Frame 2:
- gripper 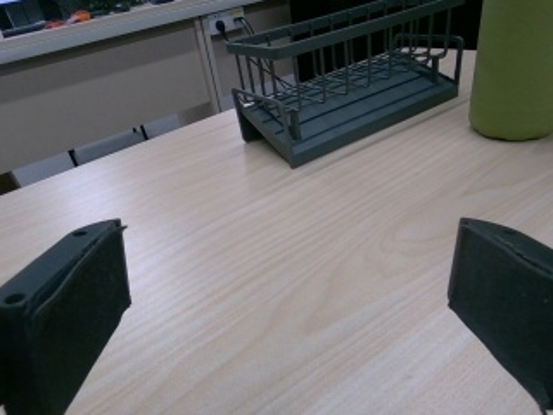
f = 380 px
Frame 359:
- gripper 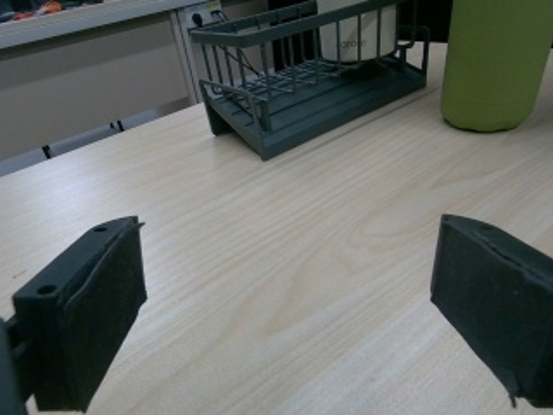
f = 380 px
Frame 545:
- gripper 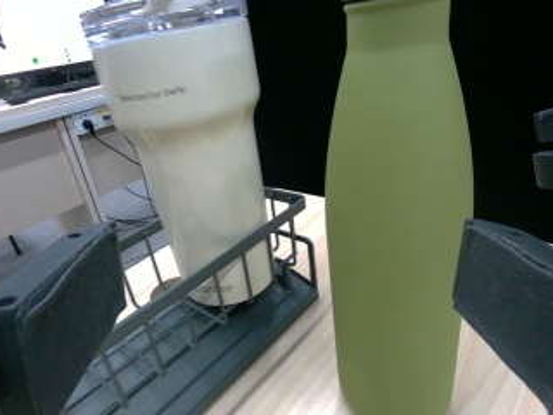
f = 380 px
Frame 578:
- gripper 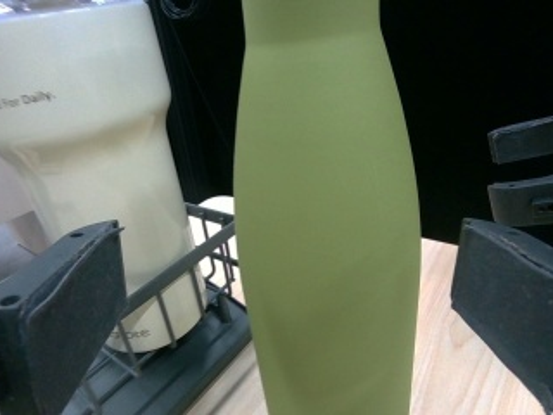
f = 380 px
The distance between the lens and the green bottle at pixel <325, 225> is 112 mm.
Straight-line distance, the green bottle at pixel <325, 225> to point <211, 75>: 1313 mm.
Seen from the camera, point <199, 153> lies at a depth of 1492 mm.
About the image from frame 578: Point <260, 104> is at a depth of 108 mm.
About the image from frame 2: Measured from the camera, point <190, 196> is 327 mm away.
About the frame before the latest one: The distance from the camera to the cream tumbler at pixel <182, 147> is 225 mm.
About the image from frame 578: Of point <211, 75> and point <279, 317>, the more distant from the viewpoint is point <211, 75>.
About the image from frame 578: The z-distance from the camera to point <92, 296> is 79 mm.
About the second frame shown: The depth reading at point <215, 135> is 400 mm.
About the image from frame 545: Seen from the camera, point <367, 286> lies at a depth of 183 mm.
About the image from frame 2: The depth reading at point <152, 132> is 2334 mm.
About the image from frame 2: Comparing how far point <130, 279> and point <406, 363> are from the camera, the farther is point <130, 279>.
